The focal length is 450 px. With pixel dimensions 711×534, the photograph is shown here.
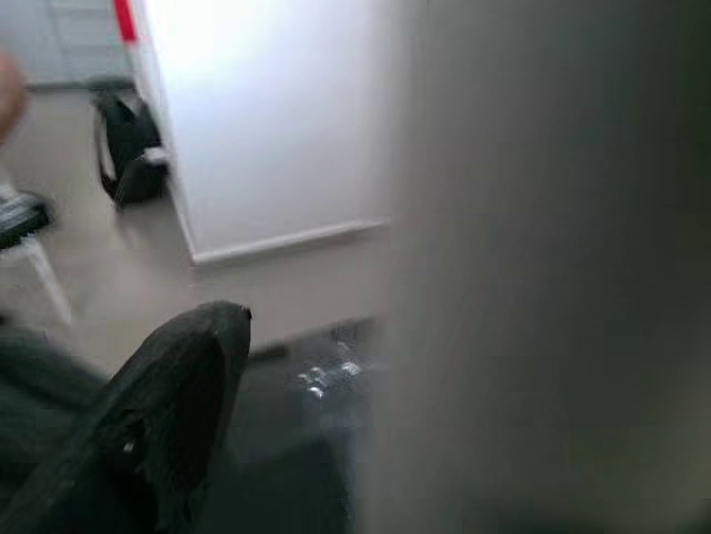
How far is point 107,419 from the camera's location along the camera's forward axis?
0.062 meters

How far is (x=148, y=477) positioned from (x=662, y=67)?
0.108 m

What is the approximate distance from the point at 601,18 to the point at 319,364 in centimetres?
23.3

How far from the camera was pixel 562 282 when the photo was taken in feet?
0.229

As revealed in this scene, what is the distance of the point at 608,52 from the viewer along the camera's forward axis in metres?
0.085

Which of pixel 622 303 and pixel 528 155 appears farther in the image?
pixel 528 155

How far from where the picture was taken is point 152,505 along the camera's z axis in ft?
0.207

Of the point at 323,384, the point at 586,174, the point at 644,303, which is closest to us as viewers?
the point at 644,303

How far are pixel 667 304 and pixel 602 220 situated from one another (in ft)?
0.066

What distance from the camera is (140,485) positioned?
0.062 m

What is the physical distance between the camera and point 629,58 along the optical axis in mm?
83

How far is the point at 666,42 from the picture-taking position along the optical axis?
0.079 meters

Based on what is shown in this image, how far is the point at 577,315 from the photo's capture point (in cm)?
7.0

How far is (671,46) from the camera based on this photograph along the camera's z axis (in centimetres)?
7.9

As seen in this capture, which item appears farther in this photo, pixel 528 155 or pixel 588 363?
pixel 528 155

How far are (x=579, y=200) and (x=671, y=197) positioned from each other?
1.5 cm

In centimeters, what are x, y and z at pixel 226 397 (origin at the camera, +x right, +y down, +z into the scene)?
(-2.5, 2.5, 8.4)

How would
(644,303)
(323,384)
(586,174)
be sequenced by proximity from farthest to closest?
(323,384) > (586,174) > (644,303)

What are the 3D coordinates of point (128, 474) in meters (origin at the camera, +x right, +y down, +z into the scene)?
(-0.031, 0.029, 0.061)

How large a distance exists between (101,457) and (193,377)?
1.8 cm

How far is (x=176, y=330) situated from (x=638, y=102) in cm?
9.5

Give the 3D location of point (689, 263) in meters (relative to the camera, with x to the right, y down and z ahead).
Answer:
(0.062, 0.000, 0.084)

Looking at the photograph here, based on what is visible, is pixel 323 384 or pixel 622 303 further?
pixel 323 384
